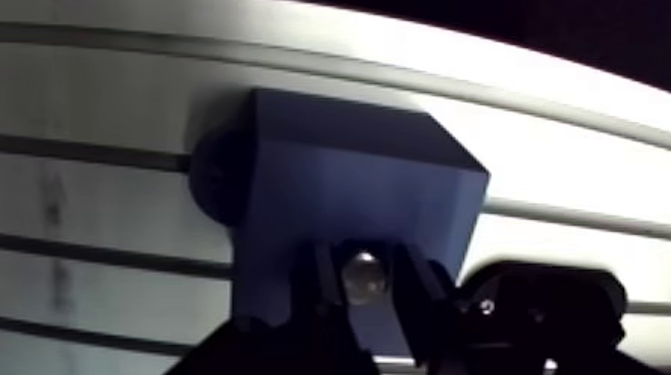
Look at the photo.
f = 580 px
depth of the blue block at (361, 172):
17.4 cm.
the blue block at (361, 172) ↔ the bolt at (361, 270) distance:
3.0 cm.
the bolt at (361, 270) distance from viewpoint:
17.7 cm.
